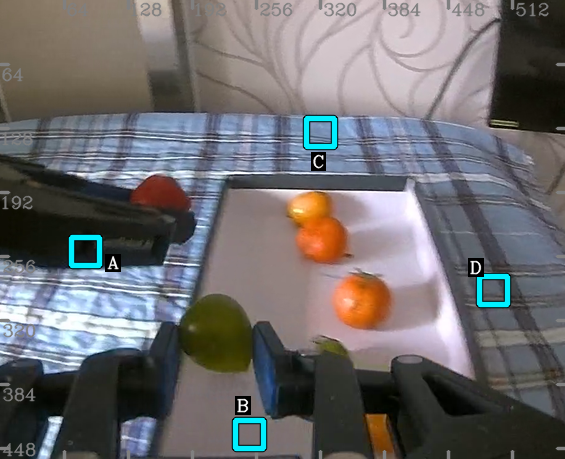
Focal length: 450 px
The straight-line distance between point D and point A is 12.2 inches.
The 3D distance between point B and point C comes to 15.3 inches.
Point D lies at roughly 13.3 inches from the camera.
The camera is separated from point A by 5.4 inches.
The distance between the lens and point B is 9.5 inches.
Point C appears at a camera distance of 21.5 inches.
